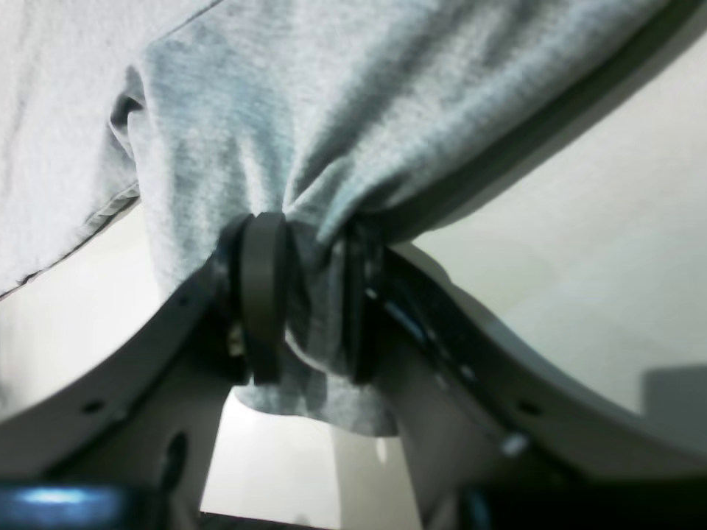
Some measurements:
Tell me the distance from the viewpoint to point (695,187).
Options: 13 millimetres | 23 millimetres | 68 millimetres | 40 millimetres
68 millimetres
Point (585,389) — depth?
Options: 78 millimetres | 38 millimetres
78 millimetres
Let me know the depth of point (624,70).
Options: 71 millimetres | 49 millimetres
71 millimetres
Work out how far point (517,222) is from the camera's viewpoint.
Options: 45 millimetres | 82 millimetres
82 millimetres
